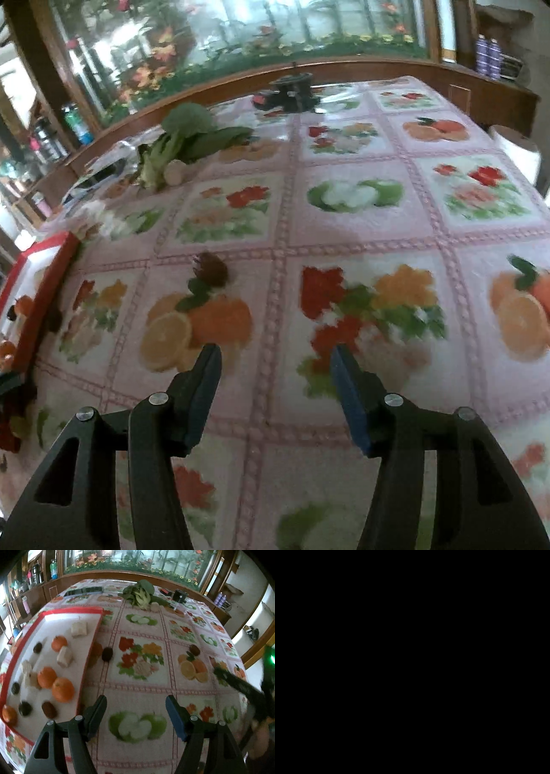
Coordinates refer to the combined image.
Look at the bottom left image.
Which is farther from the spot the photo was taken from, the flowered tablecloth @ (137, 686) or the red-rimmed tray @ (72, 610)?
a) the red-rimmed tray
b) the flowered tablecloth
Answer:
a
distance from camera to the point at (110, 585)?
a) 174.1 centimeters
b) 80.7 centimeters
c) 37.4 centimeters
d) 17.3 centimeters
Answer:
c
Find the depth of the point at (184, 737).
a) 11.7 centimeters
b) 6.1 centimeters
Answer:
b
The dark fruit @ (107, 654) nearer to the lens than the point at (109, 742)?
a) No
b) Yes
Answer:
a
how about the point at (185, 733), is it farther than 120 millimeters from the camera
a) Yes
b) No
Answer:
b
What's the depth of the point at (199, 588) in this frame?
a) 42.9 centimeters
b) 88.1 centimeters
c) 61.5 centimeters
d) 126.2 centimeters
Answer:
b
